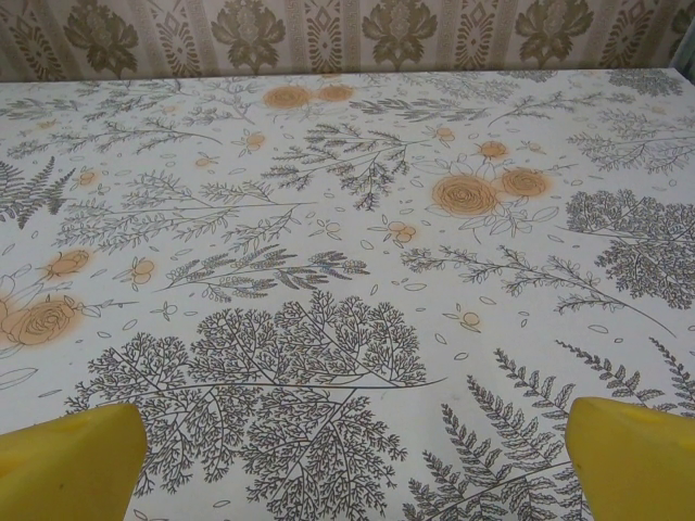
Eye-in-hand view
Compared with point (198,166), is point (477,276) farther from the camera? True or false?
False
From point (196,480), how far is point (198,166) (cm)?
20.7
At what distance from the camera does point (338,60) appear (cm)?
41.7
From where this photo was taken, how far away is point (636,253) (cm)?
23.0
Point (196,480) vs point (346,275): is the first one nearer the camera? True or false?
True
